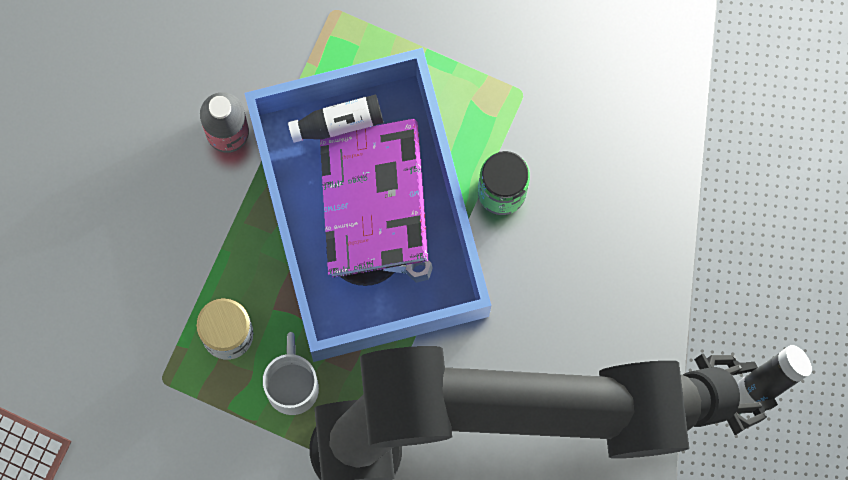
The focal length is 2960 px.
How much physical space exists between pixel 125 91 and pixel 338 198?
36.7cm

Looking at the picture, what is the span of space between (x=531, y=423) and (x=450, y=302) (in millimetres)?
688

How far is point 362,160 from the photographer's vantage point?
4.193 meters

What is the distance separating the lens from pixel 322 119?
418.8 cm

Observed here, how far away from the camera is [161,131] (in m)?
4.290

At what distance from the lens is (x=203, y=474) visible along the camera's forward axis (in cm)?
421.3

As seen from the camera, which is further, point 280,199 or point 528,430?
point 280,199

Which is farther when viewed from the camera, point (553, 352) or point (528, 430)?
point (553, 352)

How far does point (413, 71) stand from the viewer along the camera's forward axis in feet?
14.004

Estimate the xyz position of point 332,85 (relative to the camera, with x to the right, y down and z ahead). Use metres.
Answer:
(-0.130, -0.220, 4.219)

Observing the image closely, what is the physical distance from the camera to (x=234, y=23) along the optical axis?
14.160 feet

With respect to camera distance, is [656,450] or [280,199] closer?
[656,450]

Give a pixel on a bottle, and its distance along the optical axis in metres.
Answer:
(775, 376), 3.838 metres

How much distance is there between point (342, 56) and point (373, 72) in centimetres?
11.7

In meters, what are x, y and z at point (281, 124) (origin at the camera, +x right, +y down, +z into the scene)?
(-0.206, -0.167, 4.288)

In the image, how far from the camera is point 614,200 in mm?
4278

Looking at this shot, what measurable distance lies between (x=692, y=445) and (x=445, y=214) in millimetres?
997

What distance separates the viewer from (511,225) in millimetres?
4272
